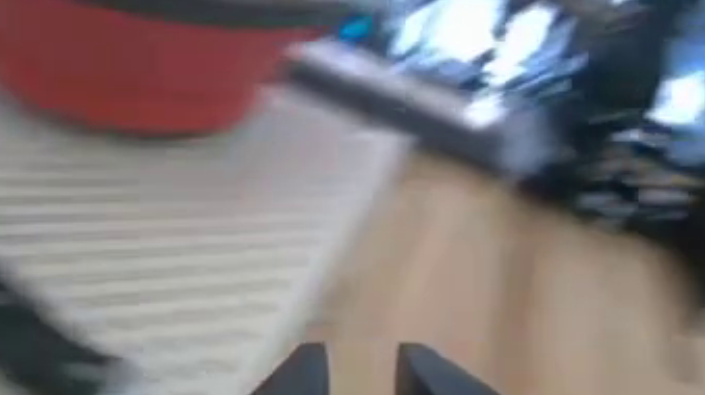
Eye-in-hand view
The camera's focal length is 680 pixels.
Query: Estimate the distance between the camera and pixel (x=593, y=267). Report lengths in m.
Result: 0.584
Query: Distance of pixel (x=410, y=277) relative to pixel (x=184, y=175) (m)?
Result: 0.258
Query: Looking at this photo, is pixel (x=556, y=290) farther from the camera than pixel (x=184, y=175)? (Y/N)
Result: Y
Query: Pick the nearer of pixel (x=236, y=240) and pixel (x=402, y=327).
Result: pixel (x=236, y=240)
Query: What's the depth of pixel (x=495, y=354) in this frame (m)?
Result: 0.452
Query: Say the depth of pixel (x=410, y=277). Report lengths in m.
Result: 0.494
